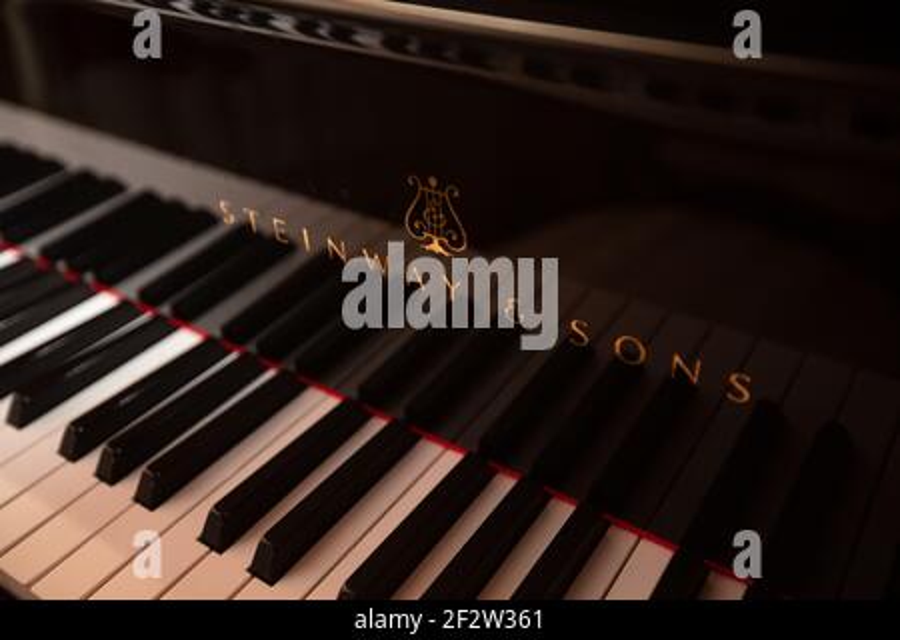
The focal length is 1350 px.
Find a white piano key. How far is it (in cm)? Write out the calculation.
Position in the image: (163, 517)
Opposite edges: (41, 597), (321, 393)
Span in the image = √((321 - 41)² + (597 - 393)²) = 346 px
Actual span ≈ 14.4 cm
Depth = focal length × actual span / span in the image = 1350 × 14.4 / 346 = 56.2 cm
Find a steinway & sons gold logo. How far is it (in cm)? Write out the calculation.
Position in the image: (459, 285)
Opposite edges: (219, 205), (751, 385)
Span in the image = √((751 - 219)² + (385 - 205)²) = 562 px
Actual span ≈ 22.2 cm
Depth = focal length × actual span / span in the image = 1350 × 22.2 / 562 = 53.3 cm
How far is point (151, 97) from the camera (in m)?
0.583
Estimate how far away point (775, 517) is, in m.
0.501
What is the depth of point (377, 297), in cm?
57.4
